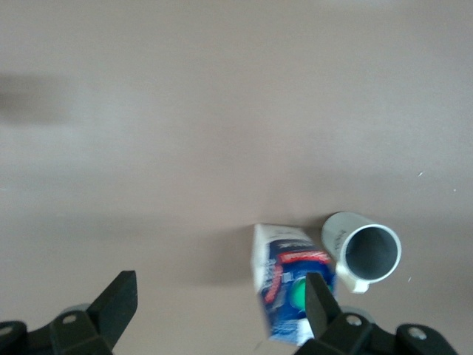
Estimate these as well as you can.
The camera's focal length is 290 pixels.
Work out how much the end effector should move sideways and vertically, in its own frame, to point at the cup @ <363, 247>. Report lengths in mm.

right by 214 mm, then down by 73 mm

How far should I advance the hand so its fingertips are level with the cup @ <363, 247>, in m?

0.30 m

